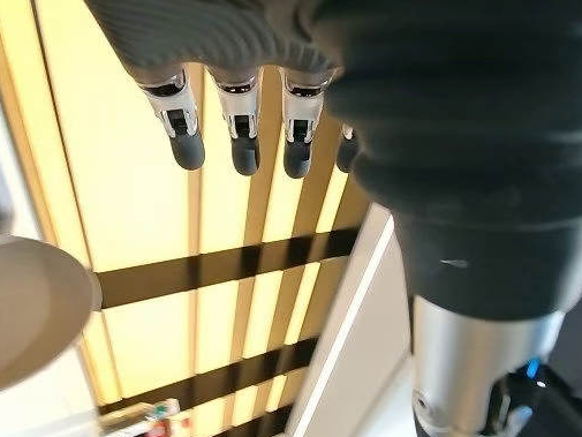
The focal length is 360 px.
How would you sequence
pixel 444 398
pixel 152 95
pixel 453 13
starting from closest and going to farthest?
pixel 453 13 → pixel 444 398 → pixel 152 95

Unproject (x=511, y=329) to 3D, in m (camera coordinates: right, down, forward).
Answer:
(0.041, 0.021, 0.068)

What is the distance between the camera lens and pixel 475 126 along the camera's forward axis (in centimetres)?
5.4

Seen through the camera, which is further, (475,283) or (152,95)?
(152,95)

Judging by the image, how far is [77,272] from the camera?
1.246 ft

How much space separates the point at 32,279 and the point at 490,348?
0.435 m

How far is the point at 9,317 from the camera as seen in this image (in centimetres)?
34.0

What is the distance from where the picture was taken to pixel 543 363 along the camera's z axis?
75 mm

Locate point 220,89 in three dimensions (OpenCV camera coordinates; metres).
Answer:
(-0.027, -0.049, 0.139)

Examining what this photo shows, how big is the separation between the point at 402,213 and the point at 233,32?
0.053 meters

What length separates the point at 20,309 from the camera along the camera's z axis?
1.139ft

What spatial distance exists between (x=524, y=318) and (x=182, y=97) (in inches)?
4.75

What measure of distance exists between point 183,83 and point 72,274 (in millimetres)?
342

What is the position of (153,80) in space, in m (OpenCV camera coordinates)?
(-0.040, -0.040, 0.105)

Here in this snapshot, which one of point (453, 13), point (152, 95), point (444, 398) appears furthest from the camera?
point (152, 95)

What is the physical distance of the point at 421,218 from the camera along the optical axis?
0.065m

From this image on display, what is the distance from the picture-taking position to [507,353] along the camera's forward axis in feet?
0.233

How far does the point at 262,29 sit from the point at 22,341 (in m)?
0.387

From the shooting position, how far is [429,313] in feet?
0.247

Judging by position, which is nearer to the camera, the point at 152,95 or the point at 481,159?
the point at 481,159

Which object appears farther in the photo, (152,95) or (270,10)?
(152,95)

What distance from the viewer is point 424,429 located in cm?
9.1
